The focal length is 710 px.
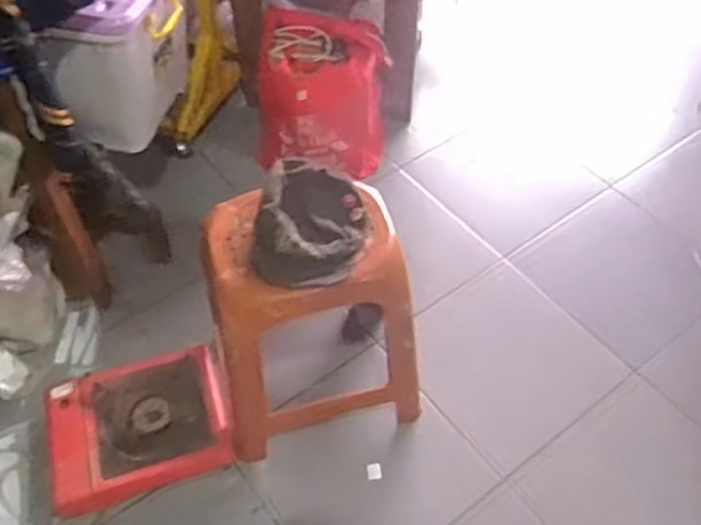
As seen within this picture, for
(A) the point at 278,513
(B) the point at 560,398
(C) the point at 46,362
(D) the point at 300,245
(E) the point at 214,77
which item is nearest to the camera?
(D) the point at 300,245

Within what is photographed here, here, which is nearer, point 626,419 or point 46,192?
point 46,192

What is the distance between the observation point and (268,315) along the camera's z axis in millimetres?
1159

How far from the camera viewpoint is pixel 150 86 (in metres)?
1.517

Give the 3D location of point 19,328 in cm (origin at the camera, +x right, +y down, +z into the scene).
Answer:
(-70.6, 14.1, 151.1)

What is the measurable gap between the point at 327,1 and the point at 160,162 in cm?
64.8

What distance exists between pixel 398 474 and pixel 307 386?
327mm

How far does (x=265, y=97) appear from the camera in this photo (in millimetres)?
1736

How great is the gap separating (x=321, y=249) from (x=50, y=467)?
2.478 feet

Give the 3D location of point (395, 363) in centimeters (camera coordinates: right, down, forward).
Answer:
(8.2, 18.3, 128.8)

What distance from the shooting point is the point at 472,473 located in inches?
55.22

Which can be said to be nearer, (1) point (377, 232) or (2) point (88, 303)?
(1) point (377, 232)

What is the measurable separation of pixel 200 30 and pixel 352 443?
3.728ft

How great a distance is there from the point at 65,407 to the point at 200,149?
809 mm

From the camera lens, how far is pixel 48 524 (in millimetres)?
1349

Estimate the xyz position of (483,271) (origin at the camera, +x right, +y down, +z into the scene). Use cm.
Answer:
(35.1, 2.4, 187.1)

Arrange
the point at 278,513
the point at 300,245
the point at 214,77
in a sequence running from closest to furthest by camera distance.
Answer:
the point at 300,245 → the point at 278,513 → the point at 214,77

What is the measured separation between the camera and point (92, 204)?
1.660 m

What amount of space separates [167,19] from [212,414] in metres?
0.832

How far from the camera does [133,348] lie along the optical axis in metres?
1.603

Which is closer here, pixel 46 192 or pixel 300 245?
pixel 300 245

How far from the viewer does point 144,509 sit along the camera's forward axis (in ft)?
4.429

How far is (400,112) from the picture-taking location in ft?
6.860
